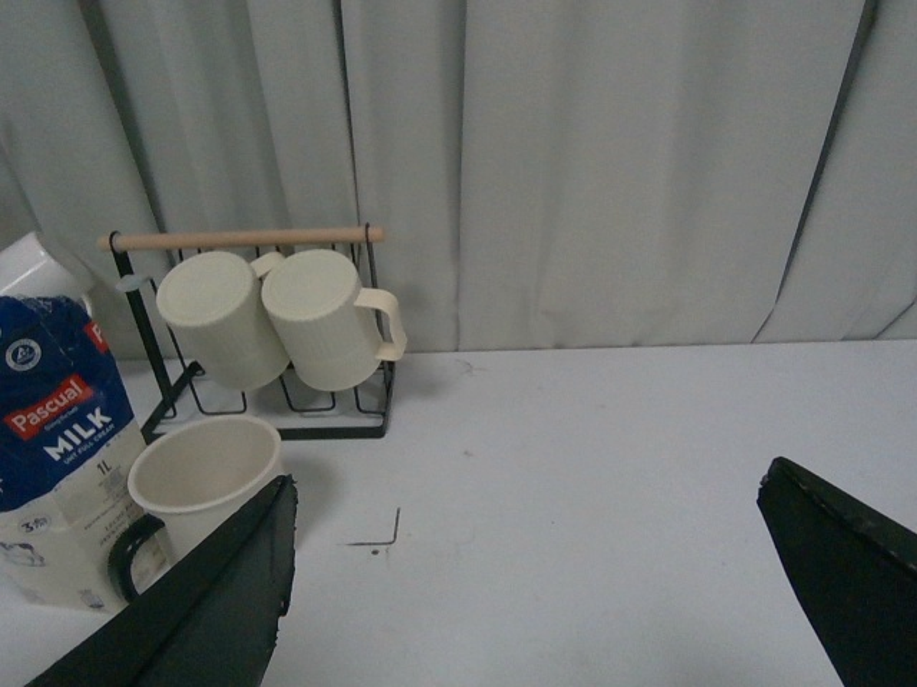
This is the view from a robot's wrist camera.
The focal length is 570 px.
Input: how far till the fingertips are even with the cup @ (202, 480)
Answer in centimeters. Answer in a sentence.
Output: For the fingertips to be even with the cup @ (202, 480), the arm must advance 23.8cm.
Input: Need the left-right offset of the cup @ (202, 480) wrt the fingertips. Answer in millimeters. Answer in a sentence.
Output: The left/right displacement of the cup @ (202, 480) relative to the tool tip is 198mm to the left.
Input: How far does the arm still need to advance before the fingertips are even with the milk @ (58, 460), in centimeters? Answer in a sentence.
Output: The fingertips would draw even with the milk @ (58, 460) after a forward move of 16.3cm.
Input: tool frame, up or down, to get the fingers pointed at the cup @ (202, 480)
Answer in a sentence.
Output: In the end effector's frame, the vertical direction toward the cup @ (202, 480) is down.
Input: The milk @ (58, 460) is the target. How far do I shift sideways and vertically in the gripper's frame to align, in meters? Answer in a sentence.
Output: The alignment correction needed for the milk @ (58, 460) in the gripper frame is 0.230m to the left and 0.139m down.
